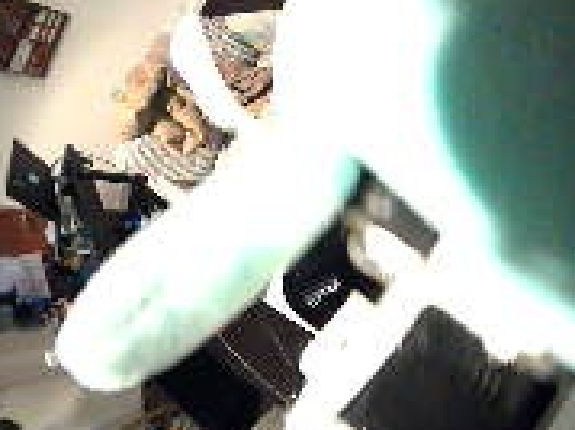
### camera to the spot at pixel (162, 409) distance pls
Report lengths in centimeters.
about 104.9 centimeters

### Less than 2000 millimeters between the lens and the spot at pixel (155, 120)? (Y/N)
Y

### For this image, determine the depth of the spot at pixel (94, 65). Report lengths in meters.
about 1.397 meters

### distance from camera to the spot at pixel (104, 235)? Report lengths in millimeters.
about 747 millimeters

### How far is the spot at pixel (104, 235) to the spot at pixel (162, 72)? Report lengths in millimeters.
about 595 millimeters

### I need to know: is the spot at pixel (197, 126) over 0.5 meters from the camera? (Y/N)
Y

